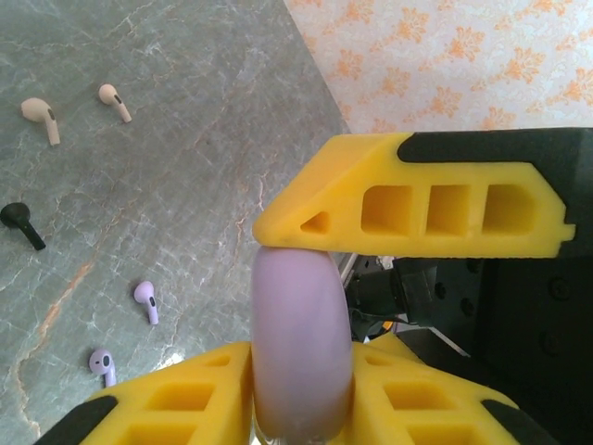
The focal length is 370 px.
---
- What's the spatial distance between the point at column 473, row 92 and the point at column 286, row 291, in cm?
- distance from the point at column 473, row 92 to the point at column 286, row 291 is roughly 66.5 cm
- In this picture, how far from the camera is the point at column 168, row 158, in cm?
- In this image, the depth of the point at column 168, row 158 is roughly 33.4 cm.
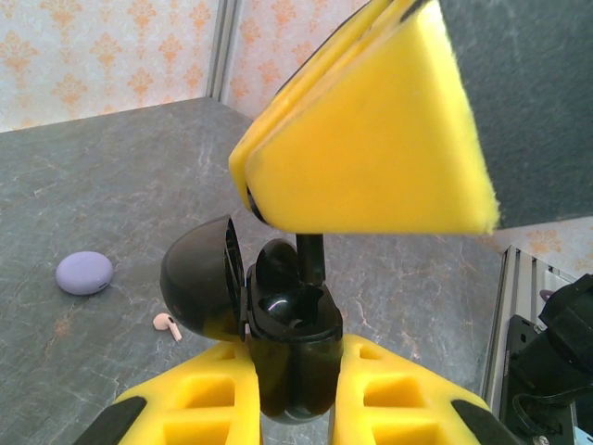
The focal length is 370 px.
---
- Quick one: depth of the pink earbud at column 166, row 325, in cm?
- Relative to the camera, the pink earbud at column 166, row 325 sits at a depth of 34.3 cm.
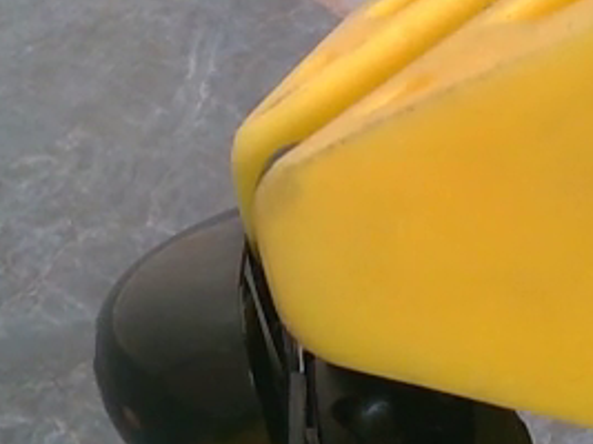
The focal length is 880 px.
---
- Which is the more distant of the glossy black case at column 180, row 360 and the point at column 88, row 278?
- Depth comparison of the glossy black case at column 180, row 360 and the point at column 88, row 278: the farther is the point at column 88, row 278.
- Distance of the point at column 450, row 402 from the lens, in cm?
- The point at column 450, row 402 has a depth from the camera of 7.6 cm.
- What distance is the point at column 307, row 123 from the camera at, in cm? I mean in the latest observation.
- The point at column 307, row 123 lies at roughly 8.1 cm from the camera.
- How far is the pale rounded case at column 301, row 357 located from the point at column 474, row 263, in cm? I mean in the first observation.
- In the real scene, the pale rounded case at column 301, row 357 and the point at column 474, row 263 are separated by 8.6 cm, point to point.
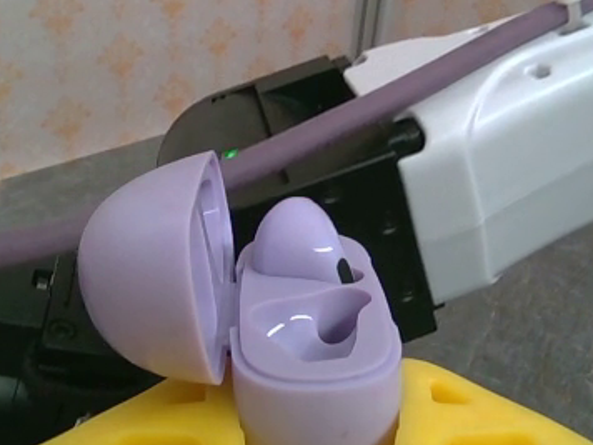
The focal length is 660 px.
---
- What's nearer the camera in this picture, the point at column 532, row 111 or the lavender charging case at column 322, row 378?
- Checking the point at column 532, row 111 against the lavender charging case at column 322, row 378, the one with less depth is the lavender charging case at column 322, row 378.
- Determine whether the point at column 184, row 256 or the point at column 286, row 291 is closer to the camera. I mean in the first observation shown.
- Of the point at column 184, row 256 and the point at column 286, row 291, the shallower in depth is the point at column 286, row 291.
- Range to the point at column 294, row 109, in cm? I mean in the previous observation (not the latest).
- The distance between the camera and the point at column 294, row 109 comes out to 8.2 cm.
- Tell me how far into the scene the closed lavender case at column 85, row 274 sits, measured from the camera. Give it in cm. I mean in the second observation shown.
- Measured from the camera, the closed lavender case at column 85, row 274 is 34.9 cm away.
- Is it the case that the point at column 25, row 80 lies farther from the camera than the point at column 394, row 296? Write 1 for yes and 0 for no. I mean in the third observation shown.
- 1
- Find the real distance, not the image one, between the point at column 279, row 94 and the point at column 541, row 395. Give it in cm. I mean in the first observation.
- In the real scene, the point at column 279, row 94 and the point at column 541, row 395 are separated by 48.3 cm, point to point.
